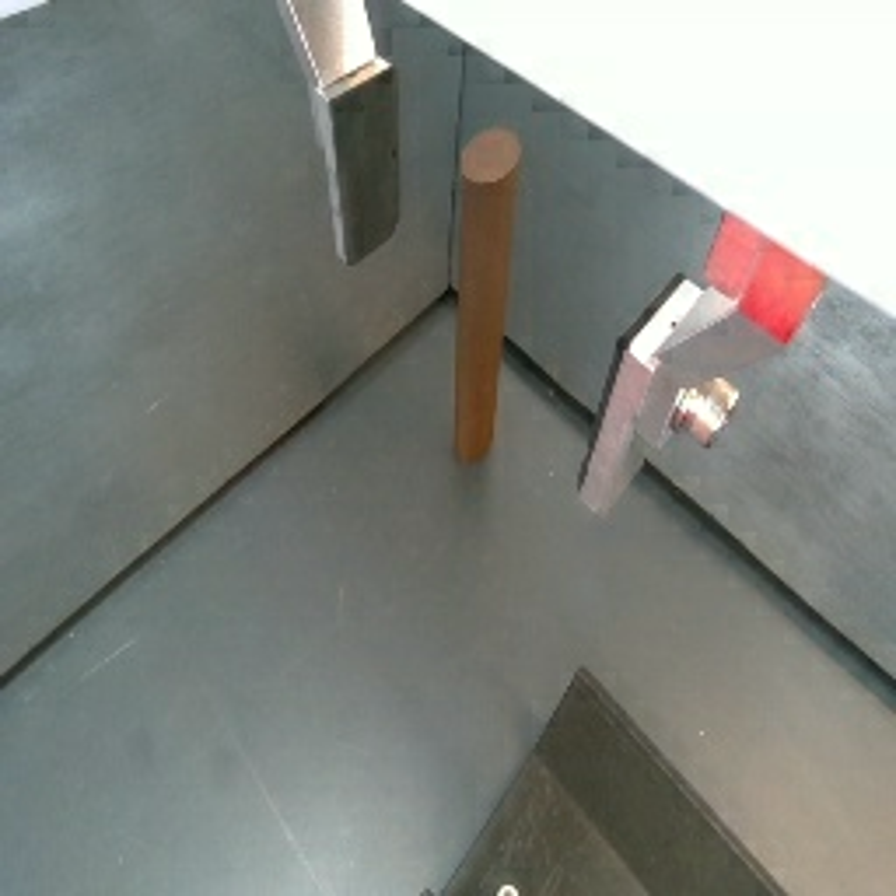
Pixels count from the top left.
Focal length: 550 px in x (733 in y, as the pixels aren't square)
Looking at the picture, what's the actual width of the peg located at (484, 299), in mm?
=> about 24 mm
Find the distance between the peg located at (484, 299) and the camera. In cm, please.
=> about 26.4 cm
